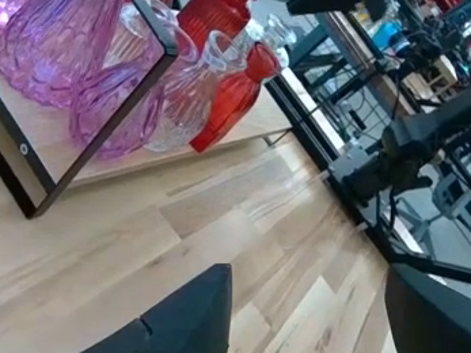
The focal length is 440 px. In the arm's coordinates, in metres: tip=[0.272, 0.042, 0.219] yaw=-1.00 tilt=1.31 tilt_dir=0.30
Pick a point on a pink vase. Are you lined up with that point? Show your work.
Pink vase: pixel (57, 35)
Where the gripper would land, going straight down: below the image
Gap right in the image ~ -0.099 m
Gap up in the image ~ 0.231 m
Image right, in the arm's axes = (cos(yaw), sin(yaw)) = (cos(-1.00), sin(-1.00)) = (0.540, -0.841)
Image up, in the arm's axes = (-sin(yaw), cos(yaw)) = (0.841, 0.540)
Move = gap right * image right + gap up * image up = -0.099 * (0.540, -0.841) + 0.231 * (0.841, 0.540) = (0.141, 0.208) m
Goal = tip + move = (0.272, 0.042) + (0.141, 0.208) = (0.413, 0.250) m
Length of the move = sqrt(0.141**2 + 0.208**2) = 0.251 m
Lined up (within 0.02 m)? 0.251 >= 0.02, so no
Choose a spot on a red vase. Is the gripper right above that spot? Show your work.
Red vase: pixel (235, 99)
Where the gripper would land, going straight down: below the image
Gap right in the image ~ 0.040 m
Gap up in the image ~ 0.301 m
Image right, in the arm's axes = (cos(yaw), sin(yaw)) = (cos(-1.00), sin(-1.00)) = (0.540, -0.841)
Image up, in the arm's axes = (-sin(yaw), cos(yaw)) = (0.841, 0.540)
Move = gap right * image right + gap up * image up = 0.040 * (0.540, -0.841) + 0.301 * (0.841, 0.540) = (0.275, 0.129) m
Goal = tip + move = (0.272, 0.042) + (0.275, 0.129) = (0.547, 0.171) m
Length of the move = sqrt(0.275**2 + 0.129**2) = 0.304 m
Lined up (within 0.02 m)? 0.304 >= 0.02, so no
